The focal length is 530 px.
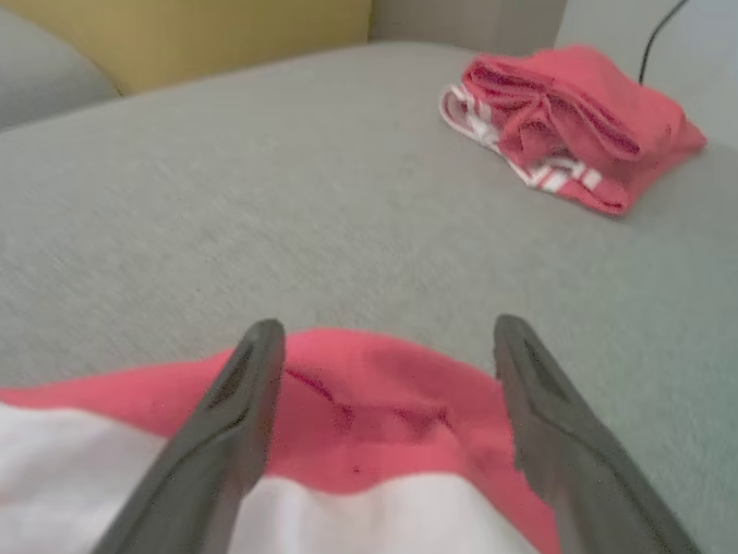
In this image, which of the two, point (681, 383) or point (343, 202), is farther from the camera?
point (343, 202)

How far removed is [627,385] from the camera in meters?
0.210

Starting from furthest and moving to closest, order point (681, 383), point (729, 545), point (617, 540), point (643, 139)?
1. point (643, 139)
2. point (681, 383)
3. point (729, 545)
4. point (617, 540)

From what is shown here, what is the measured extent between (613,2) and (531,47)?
0.441 feet

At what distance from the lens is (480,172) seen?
12.55 inches

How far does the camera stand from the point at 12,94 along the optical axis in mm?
450

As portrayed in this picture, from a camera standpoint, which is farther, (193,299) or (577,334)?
(577,334)

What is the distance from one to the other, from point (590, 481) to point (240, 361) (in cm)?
5.9

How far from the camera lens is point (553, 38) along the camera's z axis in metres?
0.814

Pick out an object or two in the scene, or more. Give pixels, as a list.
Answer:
- garment (364,407)

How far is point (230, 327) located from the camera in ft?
0.638

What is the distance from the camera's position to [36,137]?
30.2cm

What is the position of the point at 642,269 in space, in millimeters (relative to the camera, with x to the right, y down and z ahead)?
(143, -4, 272)

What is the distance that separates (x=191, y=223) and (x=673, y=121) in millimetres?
331

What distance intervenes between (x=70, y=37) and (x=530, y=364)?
26.31 inches

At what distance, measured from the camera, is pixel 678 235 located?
1.005 ft

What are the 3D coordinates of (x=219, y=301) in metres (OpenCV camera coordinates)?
(-0.057, 0.009, 0.204)

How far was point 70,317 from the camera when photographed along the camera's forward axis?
0.619ft
